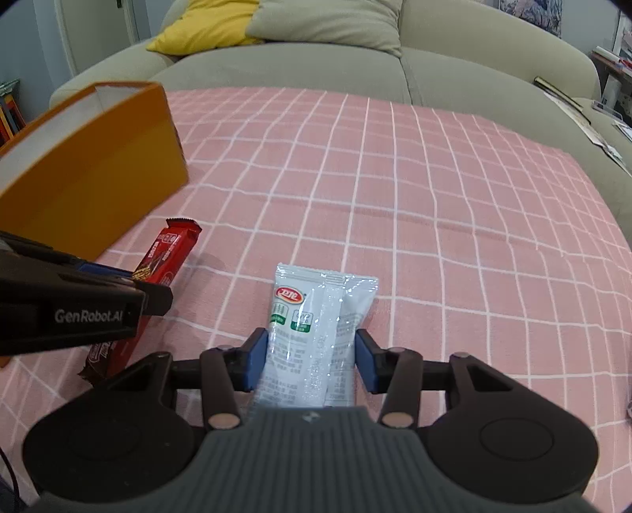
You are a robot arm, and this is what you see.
Depth of the pale white-green snack packet at column 316, row 315 from the viewer? Give it in centimetres. Round it. Tell me briefly.
Looks like 15 cm.
what is distance between the yellow cushion at column 205, row 23 and the pale white-green snack packet at column 316, row 315
Give it in centimetres. Round it. Tell me briefly.
Roughly 99 cm.
Estimate the camera's range to the grey-green sofa at column 316, row 59. Give it in centimetres. Round it. Tell me briefly.
Depth: 56 cm.
Work out which of the pink checked cloth at column 434, row 220 and the yellow cushion at column 205, row 23 is closer to the camera. Tell me briefly.
The pink checked cloth, by the look of it.
depth of pixel column 263, row 57
Give it in centimetres. Round it. Tell me briefly.
Depth: 58 cm.
Please estimate how far the pink checked cloth at column 434, row 220 lies from the grey-green sofa at column 316, row 59. Give it in centimetres. Round it. Tell me briefly.
About 55 cm apart.
Would you say pixel column 499, row 281 sits under 40 cm away from the camera?
Yes
For the log: distance between pixel column 263, row 57 and pixel column 481, row 137? Give it in centimetres. Round it. Answer in a sentence.
It comes to 53 cm.
